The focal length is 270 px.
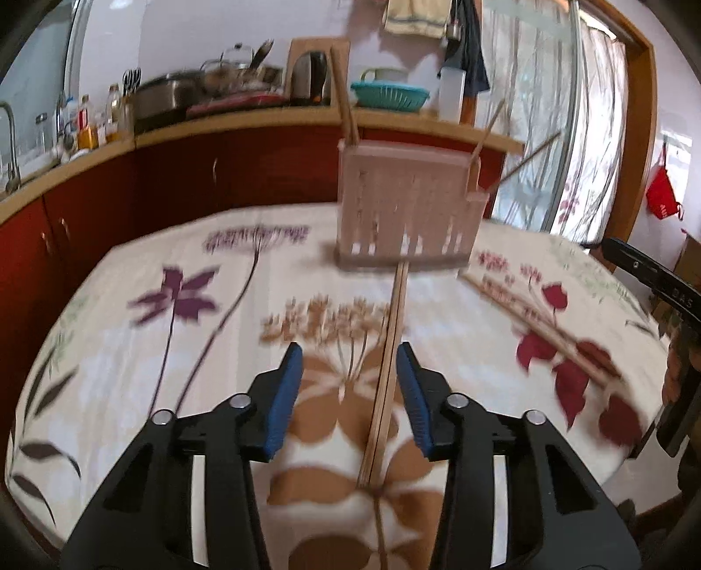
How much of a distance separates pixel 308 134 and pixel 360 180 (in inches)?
16.77

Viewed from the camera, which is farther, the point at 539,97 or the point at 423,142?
the point at 539,97

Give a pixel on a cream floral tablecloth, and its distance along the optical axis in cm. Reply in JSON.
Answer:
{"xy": [145, 351], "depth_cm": 19.9}

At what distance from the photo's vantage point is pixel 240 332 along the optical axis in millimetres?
235

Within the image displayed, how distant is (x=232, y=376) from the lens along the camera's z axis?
0.195 meters

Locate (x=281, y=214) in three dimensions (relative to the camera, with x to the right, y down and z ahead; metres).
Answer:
(-0.130, -0.128, 0.485)

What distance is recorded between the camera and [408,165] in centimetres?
24.7

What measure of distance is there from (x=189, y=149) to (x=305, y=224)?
0.499m

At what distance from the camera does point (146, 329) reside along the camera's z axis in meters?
0.221

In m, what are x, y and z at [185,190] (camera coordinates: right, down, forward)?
(-0.493, -0.278, 0.669)

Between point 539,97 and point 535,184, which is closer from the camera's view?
point 539,97

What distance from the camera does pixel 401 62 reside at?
0.840 m

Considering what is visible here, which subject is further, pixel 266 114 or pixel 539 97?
pixel 539 97

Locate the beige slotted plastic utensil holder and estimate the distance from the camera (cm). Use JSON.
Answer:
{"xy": [408, 206], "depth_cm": 27.7}

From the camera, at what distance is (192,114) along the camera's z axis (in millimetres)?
627

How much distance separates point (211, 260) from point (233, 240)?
57mm

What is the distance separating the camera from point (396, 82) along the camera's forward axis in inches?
30.51

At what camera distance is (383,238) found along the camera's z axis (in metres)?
0.299

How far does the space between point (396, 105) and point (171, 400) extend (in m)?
0.967
